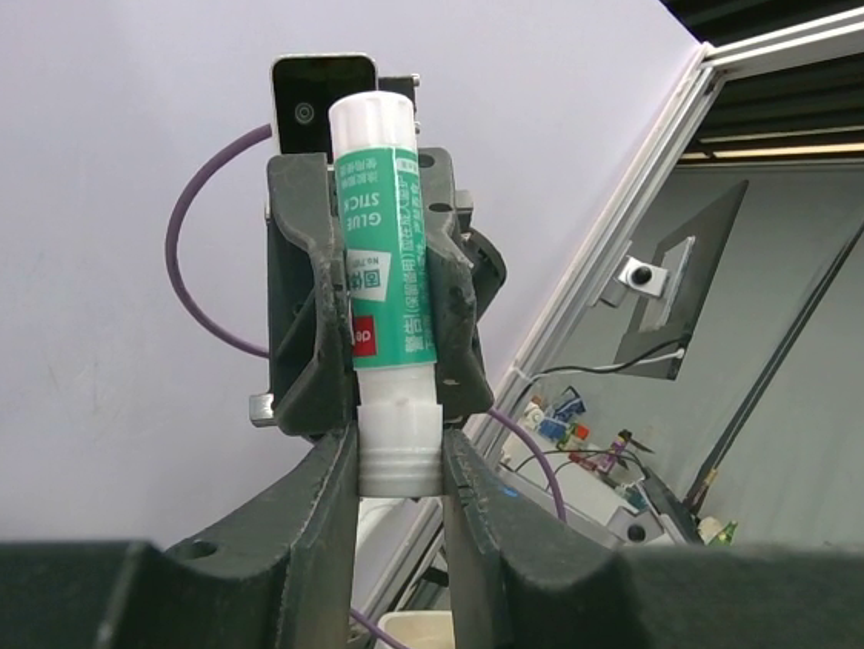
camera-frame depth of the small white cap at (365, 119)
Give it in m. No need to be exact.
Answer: Approx. 0.13 meters.
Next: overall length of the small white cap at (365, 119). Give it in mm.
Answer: Approx. 19 millimeters.
